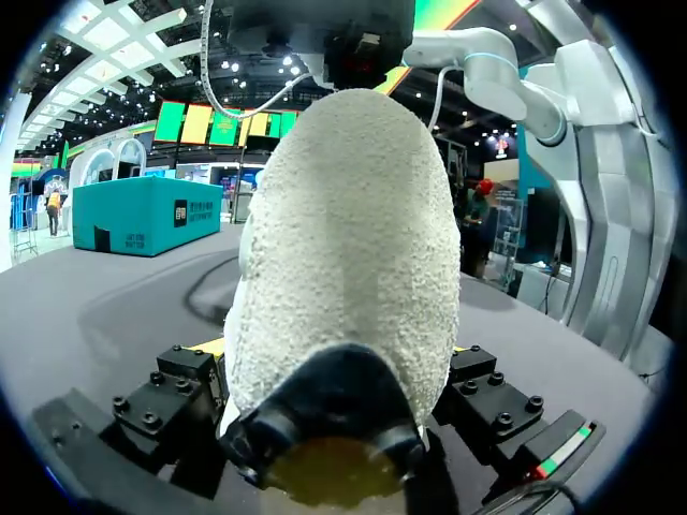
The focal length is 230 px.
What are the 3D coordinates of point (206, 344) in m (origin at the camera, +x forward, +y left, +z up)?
(0.079, 0.055, -0.037)

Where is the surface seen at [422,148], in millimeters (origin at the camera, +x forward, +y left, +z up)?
(64, -28, 35)

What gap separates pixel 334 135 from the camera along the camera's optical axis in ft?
0.202

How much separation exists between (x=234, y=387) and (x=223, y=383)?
0.030 metres

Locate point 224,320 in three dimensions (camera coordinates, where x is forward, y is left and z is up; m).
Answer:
(0.171, 0.094, -0.054)

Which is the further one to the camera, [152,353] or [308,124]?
[152,353]

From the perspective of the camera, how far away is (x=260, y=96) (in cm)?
426.2

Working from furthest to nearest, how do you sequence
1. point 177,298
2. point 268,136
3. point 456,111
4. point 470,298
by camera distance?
point 456,111, point 268,136, point 470,298, point 177,298

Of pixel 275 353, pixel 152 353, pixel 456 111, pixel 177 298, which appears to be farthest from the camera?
pixel 456 111

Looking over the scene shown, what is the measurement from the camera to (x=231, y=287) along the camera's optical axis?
0.244m

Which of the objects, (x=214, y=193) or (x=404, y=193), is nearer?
(x=404, y=193)

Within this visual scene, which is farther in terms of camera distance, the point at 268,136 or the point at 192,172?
the point at 192,172

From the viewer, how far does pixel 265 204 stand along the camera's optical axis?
0.061 metres

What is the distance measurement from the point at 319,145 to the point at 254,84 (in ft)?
20.008

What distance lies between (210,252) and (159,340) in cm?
29.4

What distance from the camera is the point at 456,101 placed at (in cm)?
380.1

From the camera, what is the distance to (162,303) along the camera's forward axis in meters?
0.172

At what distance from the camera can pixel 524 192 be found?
146.6 cm

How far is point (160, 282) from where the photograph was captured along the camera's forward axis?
0.213 meters

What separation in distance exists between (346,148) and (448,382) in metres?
0.084

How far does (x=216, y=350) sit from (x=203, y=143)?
5.928 meters

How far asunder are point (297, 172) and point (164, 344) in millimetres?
151

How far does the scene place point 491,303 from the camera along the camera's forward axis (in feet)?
0.895
